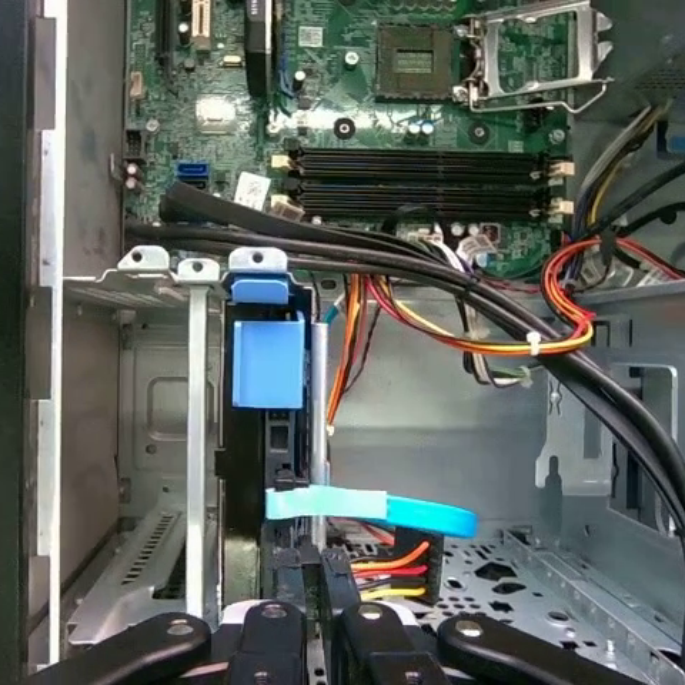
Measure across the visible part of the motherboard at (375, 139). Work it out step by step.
Actual span ≈ 24.3 cm
Opposite edges: (126, 139), (570, 139)
Span in pixels = 570 - 126 = 444 px
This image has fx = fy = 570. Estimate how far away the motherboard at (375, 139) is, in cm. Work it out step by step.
Depth = focal length × actual span / span in pixels = 570 × 24.3 / 444 = 31.2 cm
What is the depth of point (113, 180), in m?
0.291
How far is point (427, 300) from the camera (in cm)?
32.7
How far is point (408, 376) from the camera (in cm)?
32.9
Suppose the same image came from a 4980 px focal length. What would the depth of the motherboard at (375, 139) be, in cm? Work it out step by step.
Depth = focal length × actual span / span in pixels = 4980 × 24.3 / 444 = 272.6 cm
